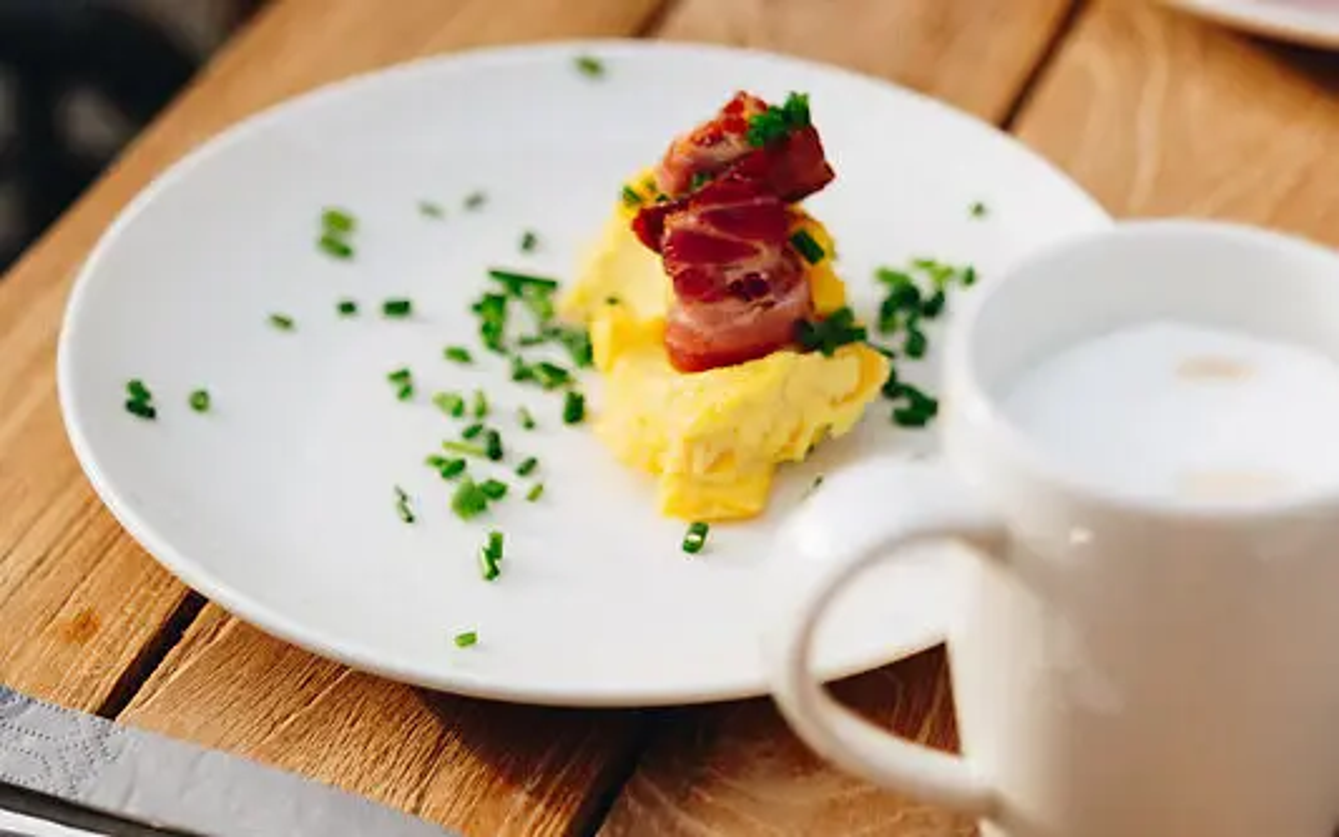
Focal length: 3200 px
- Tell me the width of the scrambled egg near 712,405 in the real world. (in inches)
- approx. 2.7 in
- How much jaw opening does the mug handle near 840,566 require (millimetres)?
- approx. 41 mm
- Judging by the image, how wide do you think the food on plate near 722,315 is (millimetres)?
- approx. 70 mm
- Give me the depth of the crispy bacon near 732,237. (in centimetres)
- approx. 73.2 cm
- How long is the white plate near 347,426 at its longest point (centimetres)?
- approx. 25.5 cm
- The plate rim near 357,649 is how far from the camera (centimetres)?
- approx. 67.2 cm
